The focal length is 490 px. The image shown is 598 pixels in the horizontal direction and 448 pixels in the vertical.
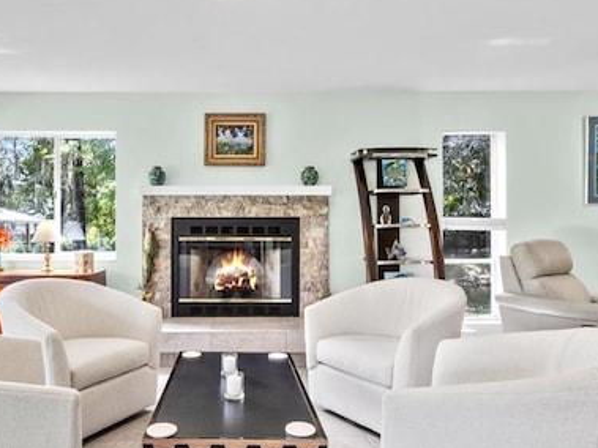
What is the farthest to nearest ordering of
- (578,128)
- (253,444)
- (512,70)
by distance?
1. (578,128)
2. (512,70)
3. (253,444)

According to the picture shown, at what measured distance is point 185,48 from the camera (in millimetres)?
3292

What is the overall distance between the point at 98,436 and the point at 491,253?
3.94 m

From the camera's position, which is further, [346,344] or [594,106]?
[594,106]

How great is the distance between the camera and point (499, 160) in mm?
4992

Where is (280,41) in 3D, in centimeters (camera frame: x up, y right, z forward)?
(121, -14, 326)

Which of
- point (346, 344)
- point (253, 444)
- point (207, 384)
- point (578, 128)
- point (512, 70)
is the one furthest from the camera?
point (578, 128)

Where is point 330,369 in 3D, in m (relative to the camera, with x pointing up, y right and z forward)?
(-0.86, 0.17, 2.92)

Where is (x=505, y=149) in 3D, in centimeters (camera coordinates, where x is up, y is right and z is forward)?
(70, 190, 490)

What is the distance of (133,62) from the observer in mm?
3525

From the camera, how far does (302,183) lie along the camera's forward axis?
15.1ft

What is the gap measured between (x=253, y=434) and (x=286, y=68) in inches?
114

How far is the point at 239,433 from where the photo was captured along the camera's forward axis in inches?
66.9

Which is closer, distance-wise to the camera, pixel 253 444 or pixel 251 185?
pixel 253 444

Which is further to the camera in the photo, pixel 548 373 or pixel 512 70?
pixel 512 70

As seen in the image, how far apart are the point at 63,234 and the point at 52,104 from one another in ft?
4.03

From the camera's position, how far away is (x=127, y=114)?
14.5ft

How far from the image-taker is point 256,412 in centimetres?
190

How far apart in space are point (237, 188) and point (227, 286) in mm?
933

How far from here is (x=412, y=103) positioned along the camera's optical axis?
4.77 meters

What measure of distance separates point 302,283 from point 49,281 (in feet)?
7.84

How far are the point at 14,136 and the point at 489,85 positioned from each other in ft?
14.5

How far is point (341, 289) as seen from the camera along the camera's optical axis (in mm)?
4700
